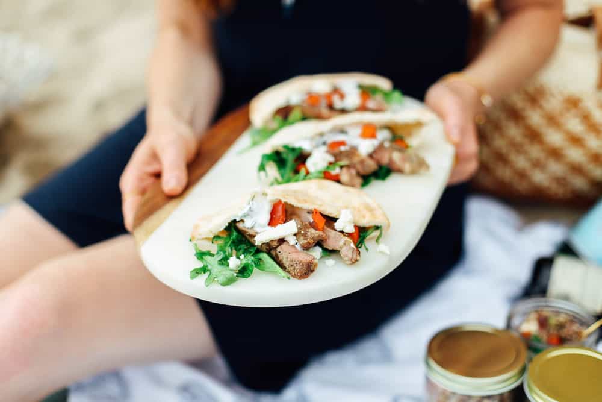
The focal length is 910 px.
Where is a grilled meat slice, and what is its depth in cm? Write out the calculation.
Pixel: (285, 254)
Edge pixels: (236, 225), (313, 271)
Apparent size = √((313 - 236)² + (271 - 225)²) = 90 px
True size ≈ 6.7 cm
Distance from the camera = focal length · true size / apparent size = 910 · 6.7 / 90 = 67.7 cm
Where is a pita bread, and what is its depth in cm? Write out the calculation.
Pixel: (302, 199)
Edge pixels: (197, 220), (376, 202)
Apparent size = √((376 - 197)² + (220 - 202)²) = 180 px
True size ≈ 14.2 cm
Distance from the camera = focal length · true size / apparent size = 910 · 14.2 / 180 = 71.8 cm
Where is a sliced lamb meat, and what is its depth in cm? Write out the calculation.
Pixel: (400, 159)
Edge pixels: (372, 152), (428, 167)
Apparent size = √((428 - 372)² + (167 - 152)²) = 58 px
True size ≈ 5.0 cm
Distance from the camera = focal length · true size / apparent size = 910 · 5.0 / 58 = 78.4 cm
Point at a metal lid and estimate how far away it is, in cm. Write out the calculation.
Pixel: (477, 359)
Edge pixels: (427, 358), (525, 359)
Apparent size = √((525 - 427)² + (359 - 358)²) = 98 px
True size ≈ 8.1 cm
Distance from the camera = focal length · true size / apparent size = 910 · 8.1 / 98 = 75.2 cm
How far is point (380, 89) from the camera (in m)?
0.920
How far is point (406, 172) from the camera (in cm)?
78.8
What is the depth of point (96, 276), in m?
0.822
